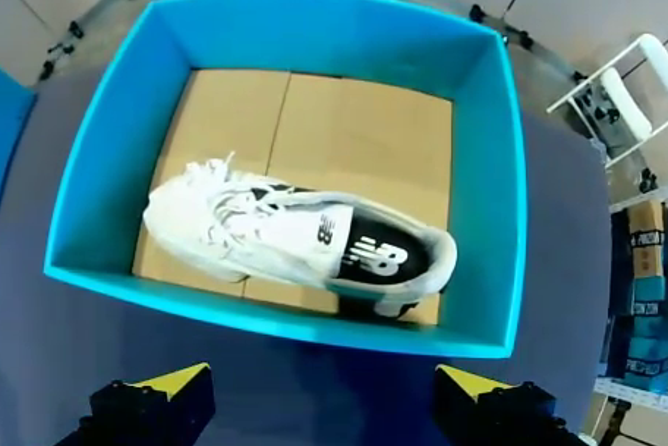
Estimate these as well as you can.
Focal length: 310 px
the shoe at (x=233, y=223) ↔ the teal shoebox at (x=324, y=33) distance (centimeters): 22.7
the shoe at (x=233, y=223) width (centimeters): 7.2
